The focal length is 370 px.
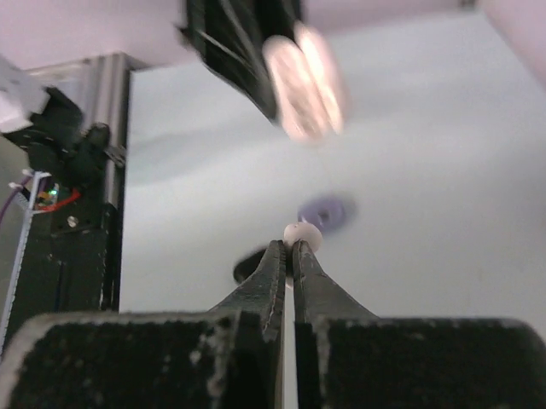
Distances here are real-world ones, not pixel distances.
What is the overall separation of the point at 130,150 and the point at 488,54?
0.66 m

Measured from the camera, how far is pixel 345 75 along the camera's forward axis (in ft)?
2.15

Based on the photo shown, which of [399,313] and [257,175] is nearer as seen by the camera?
[399,313]

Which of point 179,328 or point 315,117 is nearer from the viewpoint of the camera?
point 179,328

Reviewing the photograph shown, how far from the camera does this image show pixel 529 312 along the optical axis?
41.1 cm

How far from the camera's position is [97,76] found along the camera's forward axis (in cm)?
72.8

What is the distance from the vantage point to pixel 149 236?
0.53 m

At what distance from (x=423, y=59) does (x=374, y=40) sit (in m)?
0.10

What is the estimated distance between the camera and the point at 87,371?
0.105 ft

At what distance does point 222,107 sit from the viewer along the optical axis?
2.111 ft

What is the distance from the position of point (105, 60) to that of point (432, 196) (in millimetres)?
672

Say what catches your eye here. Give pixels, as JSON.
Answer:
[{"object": "white earbud", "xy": [303, 236]}]

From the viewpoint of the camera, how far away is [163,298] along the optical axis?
1.561ft

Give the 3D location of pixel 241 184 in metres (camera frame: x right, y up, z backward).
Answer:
(-0.046, 0.030, -0.555)

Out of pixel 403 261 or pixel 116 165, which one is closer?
pixel 403 261

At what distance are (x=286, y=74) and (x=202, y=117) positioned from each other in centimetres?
44.2

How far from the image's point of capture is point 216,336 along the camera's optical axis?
0.03 m

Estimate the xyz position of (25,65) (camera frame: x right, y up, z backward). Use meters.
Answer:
(-0.498, 0.281, -0.761)
